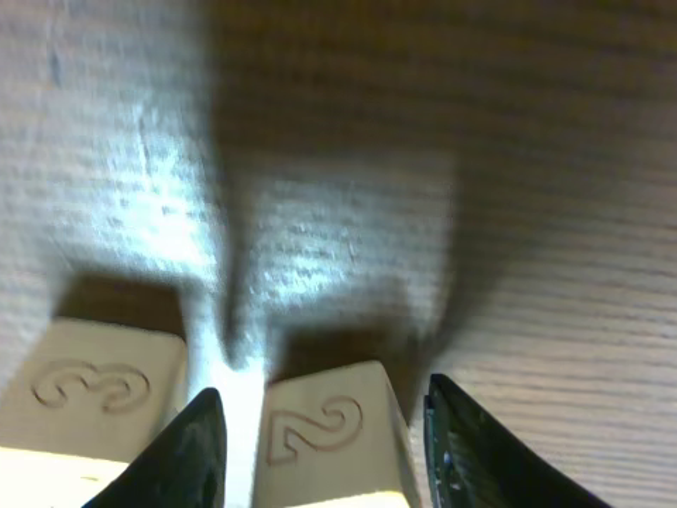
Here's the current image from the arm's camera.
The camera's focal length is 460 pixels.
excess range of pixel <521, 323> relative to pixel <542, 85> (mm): 27
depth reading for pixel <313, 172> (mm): 78
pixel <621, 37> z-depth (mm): 68
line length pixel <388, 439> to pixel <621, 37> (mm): 74
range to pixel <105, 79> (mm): 68
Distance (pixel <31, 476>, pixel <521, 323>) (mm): 97
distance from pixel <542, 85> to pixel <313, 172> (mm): 38
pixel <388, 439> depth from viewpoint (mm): 84
